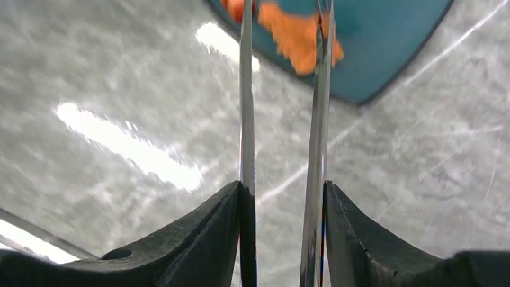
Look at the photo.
Say the depth of the teal plate at [405, 15]. I need it in inches. Roughly is fine. -> 11 inches.
In 3D, how far are the fingertips from the orange chunks at [293, 39] (inches)? Roughly is fine. -> It's 6 inches.
How far across, left or right, is the teal plate at [405, 15] from the jaws (inches)? Roughly is fine. -> Should be 4 inches right.
